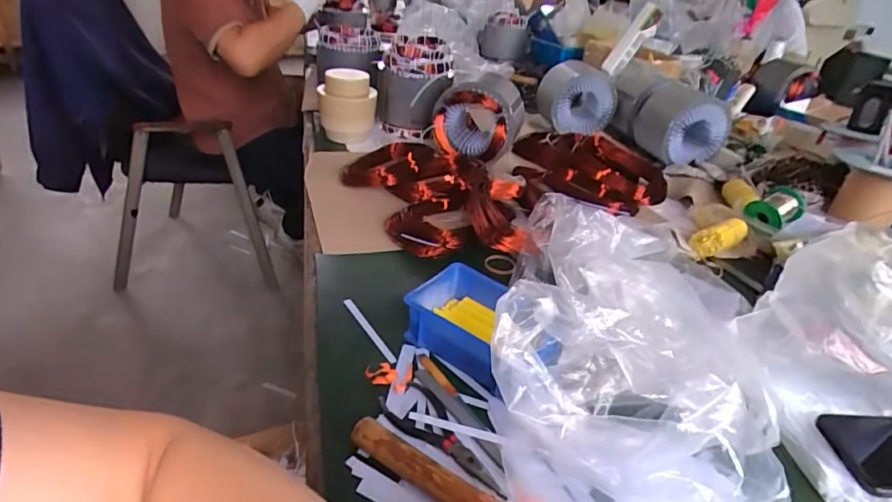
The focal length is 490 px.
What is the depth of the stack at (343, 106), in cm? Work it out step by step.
Opposite edges: (346, 68), (346, 144)
Physical span ≈ 15.1 cm
Span in pixels = 144 − 68 = 76 px
Depth = focal length × physical span ÷ span in pixels = 490 × 15.1 ÷ 76 = 97.4 cm
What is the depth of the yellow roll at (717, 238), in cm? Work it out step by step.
Opposite edges: (690, 249), (748, 226)
Physical span ≈ 9.5 cm
Span in pixels = √((748 − 690)² + (249 − 226)²) = 62 px
Depth = focal length × physical span ÷ span in pixels = 490 × 9.5 ÷ 62 = 75.1 cm
